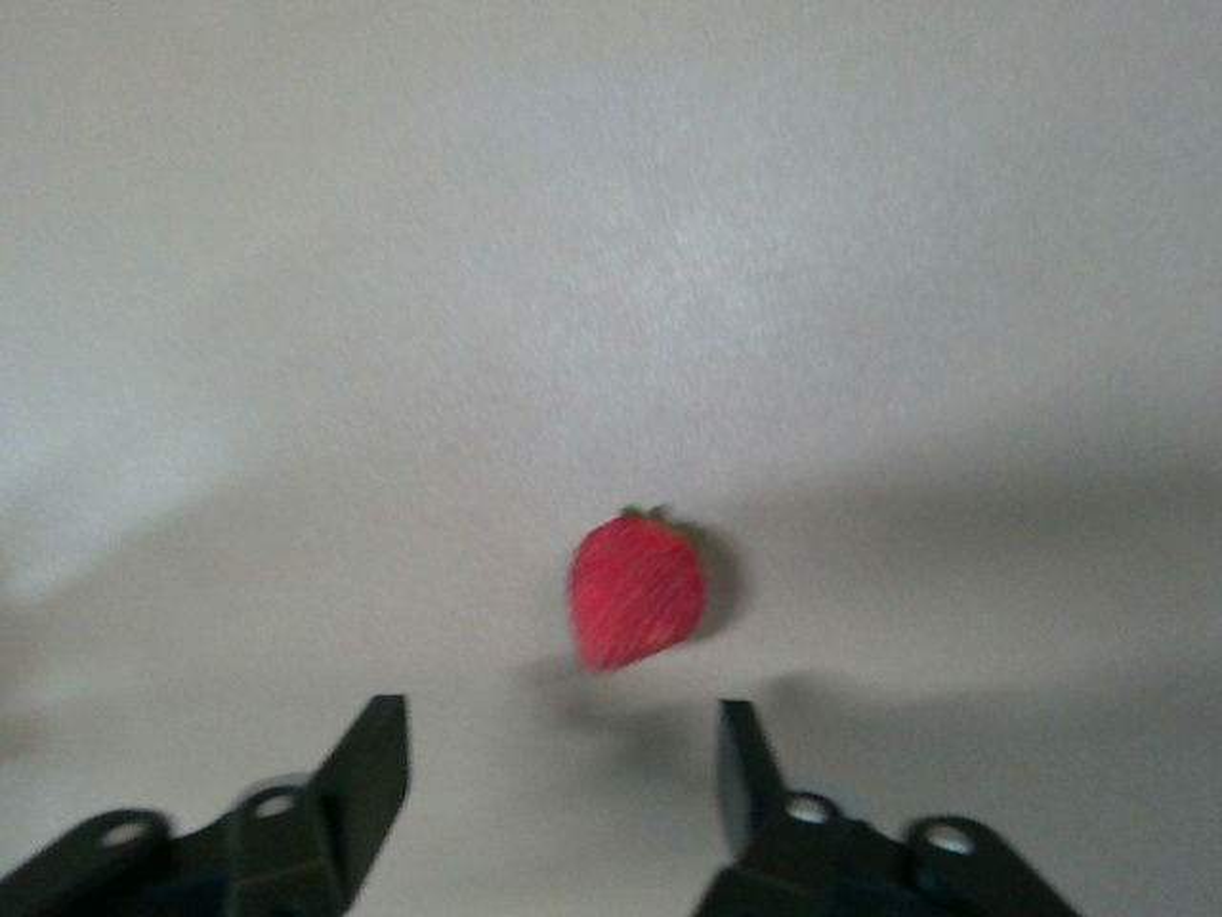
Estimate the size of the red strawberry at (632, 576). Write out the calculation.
Physical size ≈ 3.3 cm
Endpoints: (620, 516), (648, 656)
Size in pixels = √((648 - 620)² + (656 - 516)²) = 143 px
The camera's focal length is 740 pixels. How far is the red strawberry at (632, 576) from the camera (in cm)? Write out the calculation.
Depth = focal length · physical size / size in pixels = 740 · 3.3 / 143 = 17.1 cm
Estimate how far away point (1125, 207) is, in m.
0.144
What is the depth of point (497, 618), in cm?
19.9
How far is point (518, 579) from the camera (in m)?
0.195
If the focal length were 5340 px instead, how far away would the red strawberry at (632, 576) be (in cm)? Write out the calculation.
Depth = focal length · physical size / size in pixels = 5340 · 3.3 / 143 = 123.2 cm
